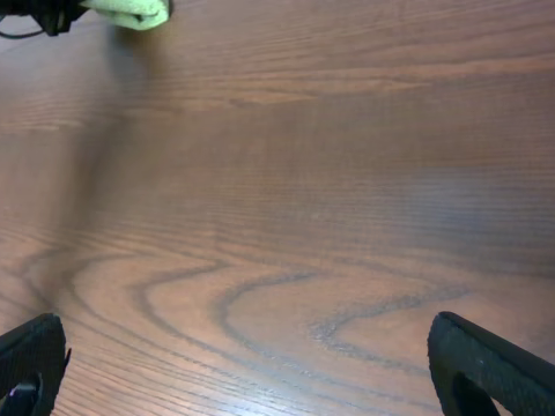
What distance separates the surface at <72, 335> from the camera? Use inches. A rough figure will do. 15 in.
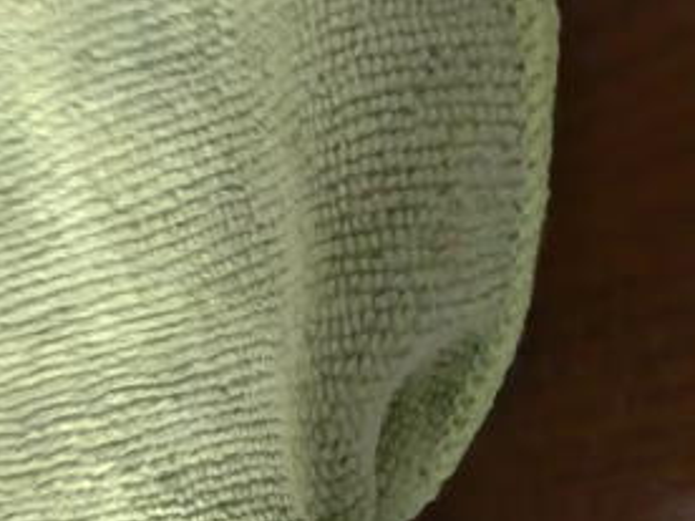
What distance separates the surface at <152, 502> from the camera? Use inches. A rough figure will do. 4 in.
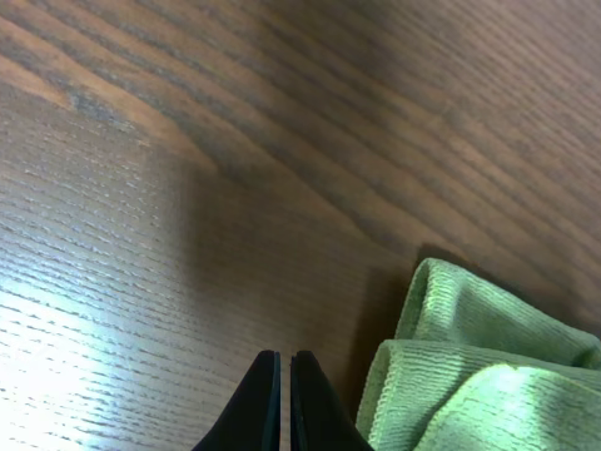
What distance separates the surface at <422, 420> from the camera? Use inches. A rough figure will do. 6 in.
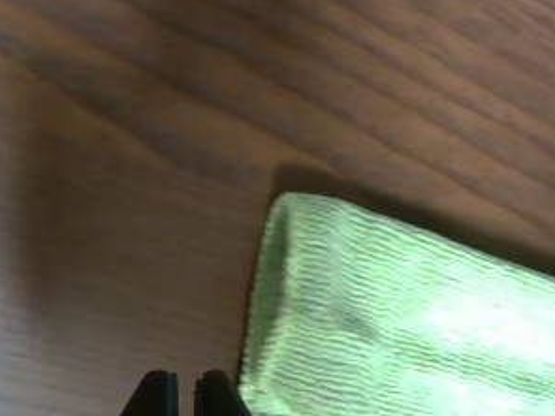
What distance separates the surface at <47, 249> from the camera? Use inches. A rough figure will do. 6 in.
